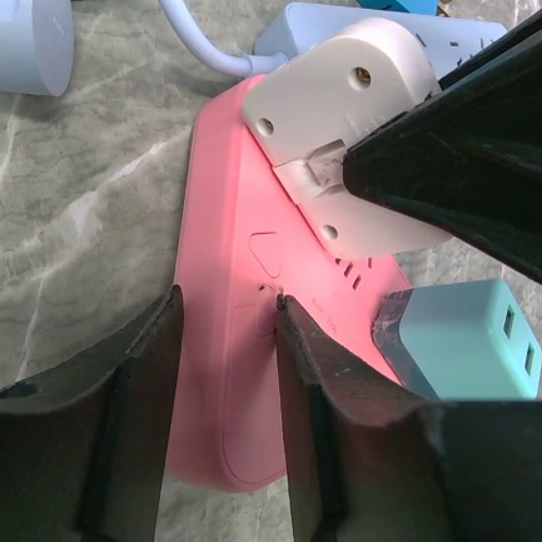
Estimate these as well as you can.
To widen the gap between the teal adapter at pixel <455, 341> and the white adapter at pixel <316, 107> by moving only the white adapter at pixel <316, 107>, should it be shoved right or left in the image?
left
If the robot collected items in top-down order as shown in the photo, which of the teal adapter at pixel <455, 341> or the pink power strip would be collected later?
the teal adapter
Tearing strips off a print of this image starting at its bottom, which of the teal adapter at pixel <455, 341> or the white adapter at pixel <316, 107> is torn away first?
the teal adapter
Suppose a fan blew on the teal adapter at pixel <455, 341> from the side that faces the centre of the picture. Which way would it get pushed, left or right?
right
Reading the picture upward from its lower edge, which comes last, the white adapter at pixel <316, 107> or the pink power strip?
the white adapter
